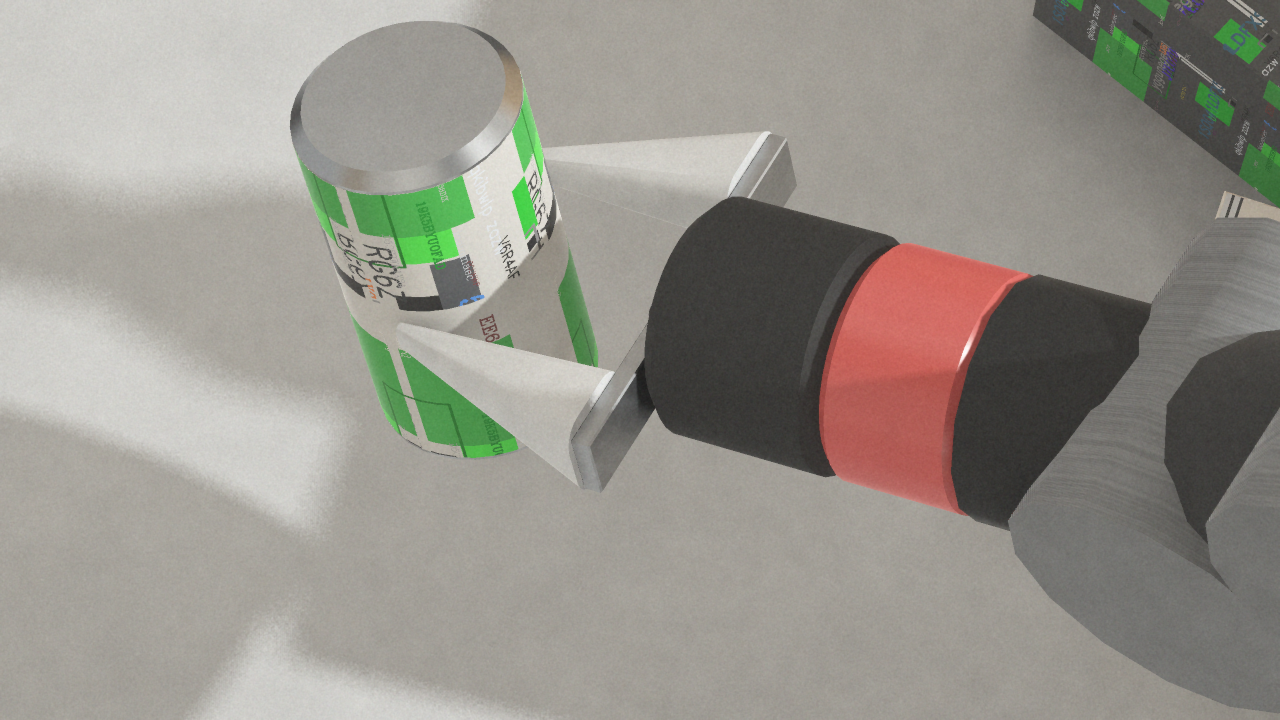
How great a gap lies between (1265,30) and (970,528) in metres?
0.19

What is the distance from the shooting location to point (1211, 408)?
1.14m

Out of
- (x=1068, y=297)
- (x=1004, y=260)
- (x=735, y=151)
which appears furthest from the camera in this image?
(x=1004, y=260)

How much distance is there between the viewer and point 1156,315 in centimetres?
120.7

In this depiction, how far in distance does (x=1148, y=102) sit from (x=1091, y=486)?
44.6 centimetres

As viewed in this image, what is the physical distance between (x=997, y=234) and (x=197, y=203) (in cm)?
27.5

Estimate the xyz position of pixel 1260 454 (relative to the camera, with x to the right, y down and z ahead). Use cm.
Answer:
(13.8, 2.1, 102.7)

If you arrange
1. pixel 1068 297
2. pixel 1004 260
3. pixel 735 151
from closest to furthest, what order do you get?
pixel 1068 297 → pixel 735 151 → pixel 1004 260

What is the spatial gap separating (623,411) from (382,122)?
10.4cm

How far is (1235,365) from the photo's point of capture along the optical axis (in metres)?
1.15

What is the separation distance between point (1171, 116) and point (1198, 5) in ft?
0.23

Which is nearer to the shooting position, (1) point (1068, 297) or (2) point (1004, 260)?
(1) point (1068, 297)

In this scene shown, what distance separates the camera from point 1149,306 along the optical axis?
48.19 inches

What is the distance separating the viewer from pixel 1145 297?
1.57 m

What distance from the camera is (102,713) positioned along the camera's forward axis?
1.51 m

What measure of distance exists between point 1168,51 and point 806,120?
129 millimetres

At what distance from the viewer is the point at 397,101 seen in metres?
1.27

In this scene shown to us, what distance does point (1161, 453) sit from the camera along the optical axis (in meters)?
1.17

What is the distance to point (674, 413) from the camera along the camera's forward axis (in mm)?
1263

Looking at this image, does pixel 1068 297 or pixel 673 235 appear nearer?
pixel 1068 297

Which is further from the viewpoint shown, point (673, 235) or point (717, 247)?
point (673, 235)

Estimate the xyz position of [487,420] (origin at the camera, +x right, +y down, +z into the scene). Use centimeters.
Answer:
(-4.4, 1.7, 132.7)

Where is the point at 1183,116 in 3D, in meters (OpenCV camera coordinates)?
(0.187, -0.084, 1.586)
